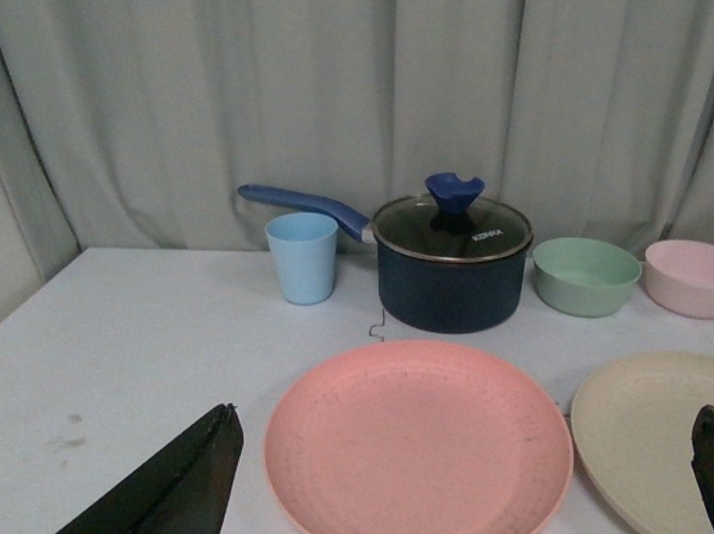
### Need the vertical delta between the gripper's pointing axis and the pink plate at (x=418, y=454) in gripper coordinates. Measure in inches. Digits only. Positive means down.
10.1

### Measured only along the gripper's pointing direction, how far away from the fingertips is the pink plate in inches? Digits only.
9.3

